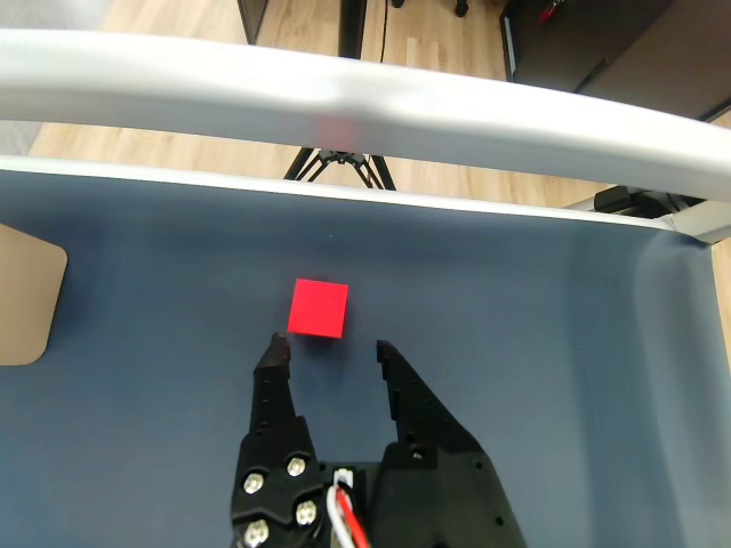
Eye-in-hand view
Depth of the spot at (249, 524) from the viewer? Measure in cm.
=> Its depth is about 7.0 cm.
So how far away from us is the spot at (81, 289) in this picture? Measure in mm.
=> 166 mm or so.
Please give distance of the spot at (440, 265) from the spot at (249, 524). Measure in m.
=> The distance is about 0.167 m.
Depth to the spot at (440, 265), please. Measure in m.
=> Around 0.196 m.
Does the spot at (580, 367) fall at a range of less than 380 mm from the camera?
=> yes
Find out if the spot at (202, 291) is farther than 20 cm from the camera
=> no
